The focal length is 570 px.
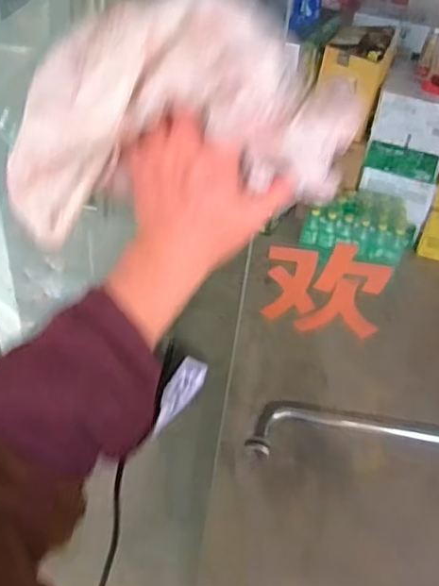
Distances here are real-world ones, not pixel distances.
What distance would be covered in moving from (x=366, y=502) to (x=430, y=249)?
1040 millimetres

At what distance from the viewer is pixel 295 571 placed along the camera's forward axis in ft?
4.92

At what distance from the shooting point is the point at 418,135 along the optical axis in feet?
6.75

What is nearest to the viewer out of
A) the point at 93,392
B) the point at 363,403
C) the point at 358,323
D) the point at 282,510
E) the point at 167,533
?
the point at 93,392

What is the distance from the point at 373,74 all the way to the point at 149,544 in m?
1.59

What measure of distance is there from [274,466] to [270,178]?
1417mm

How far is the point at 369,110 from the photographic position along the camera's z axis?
2.09 m

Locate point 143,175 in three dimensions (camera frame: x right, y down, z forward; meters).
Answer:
(-0.051, -0.078, 0.367)

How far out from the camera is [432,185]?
2150 mm

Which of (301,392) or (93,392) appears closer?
(93,392)

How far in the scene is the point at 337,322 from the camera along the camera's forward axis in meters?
2.03

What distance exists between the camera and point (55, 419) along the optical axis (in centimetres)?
33.6

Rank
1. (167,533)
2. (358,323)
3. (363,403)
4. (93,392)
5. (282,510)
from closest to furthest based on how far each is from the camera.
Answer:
(93,392), (358,323), (167,533), (282,510), (363,403)

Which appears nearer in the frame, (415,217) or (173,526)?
(173,526)

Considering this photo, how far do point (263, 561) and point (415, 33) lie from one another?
6.181 feet

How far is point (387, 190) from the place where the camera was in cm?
219.3

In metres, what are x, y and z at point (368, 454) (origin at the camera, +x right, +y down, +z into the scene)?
(0.399, 0.422, 1.678)

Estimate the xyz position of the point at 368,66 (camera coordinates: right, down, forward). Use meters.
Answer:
(0.521, -0.791, 1.929)

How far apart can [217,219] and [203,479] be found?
125.8cm

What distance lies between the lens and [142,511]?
4.803 feet

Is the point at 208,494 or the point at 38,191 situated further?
the point at 208,494

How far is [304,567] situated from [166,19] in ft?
4.90

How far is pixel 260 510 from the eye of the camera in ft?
5.18
